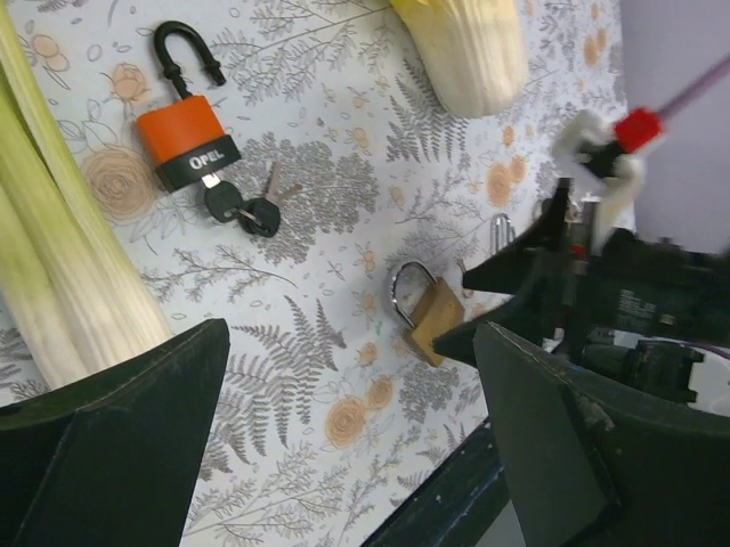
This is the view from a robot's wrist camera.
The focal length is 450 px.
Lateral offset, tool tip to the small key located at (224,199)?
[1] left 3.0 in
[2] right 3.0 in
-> [1] left 3.0 in
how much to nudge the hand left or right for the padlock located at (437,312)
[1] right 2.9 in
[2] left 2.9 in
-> [1] right 2.9 in
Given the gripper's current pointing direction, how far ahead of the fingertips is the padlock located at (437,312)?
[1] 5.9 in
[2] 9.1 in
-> [1] 5.9 in
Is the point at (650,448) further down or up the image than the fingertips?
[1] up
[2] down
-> [2] down
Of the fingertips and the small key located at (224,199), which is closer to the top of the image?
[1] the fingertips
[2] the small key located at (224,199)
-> [2] the small key located at (224,199)
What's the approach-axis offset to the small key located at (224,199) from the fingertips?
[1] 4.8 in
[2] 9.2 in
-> [1] 4.8 in
